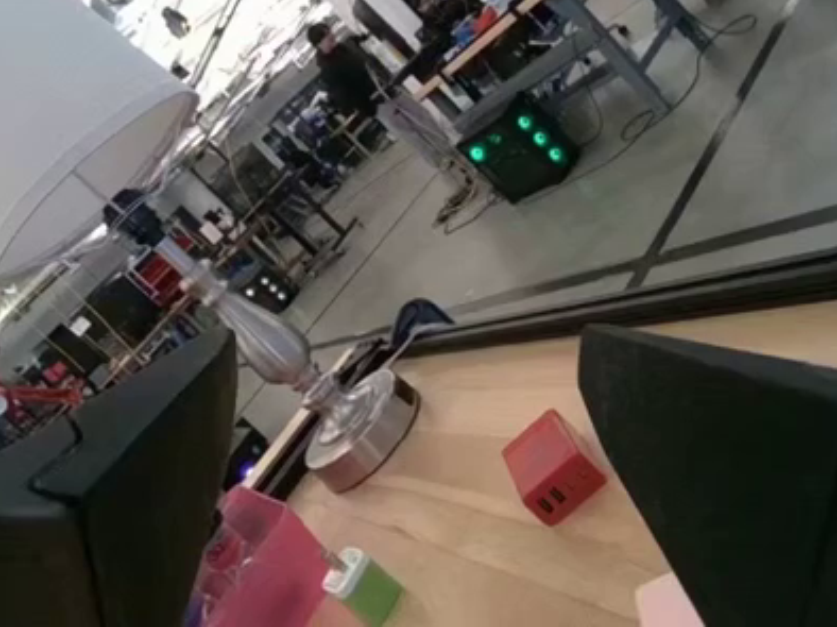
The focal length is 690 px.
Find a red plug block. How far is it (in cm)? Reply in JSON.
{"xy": [555, 477], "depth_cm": 39.3}
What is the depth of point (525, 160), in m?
3.482
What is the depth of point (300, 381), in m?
0.668
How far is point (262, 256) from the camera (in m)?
5.075
